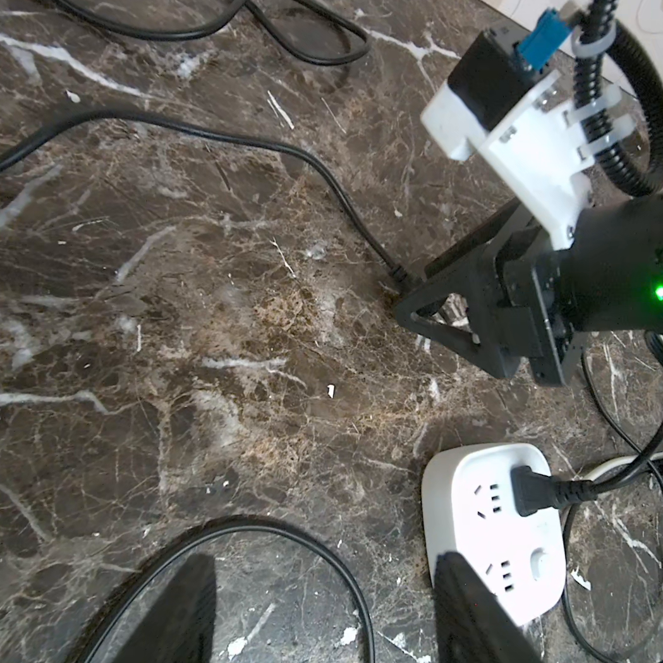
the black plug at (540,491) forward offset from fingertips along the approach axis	13.3 cm
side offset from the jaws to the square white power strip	right: 11.6 cm
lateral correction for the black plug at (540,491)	right
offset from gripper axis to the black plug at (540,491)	right: 13.6 cm / down: 11.2 cm
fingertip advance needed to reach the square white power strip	11.5 cm
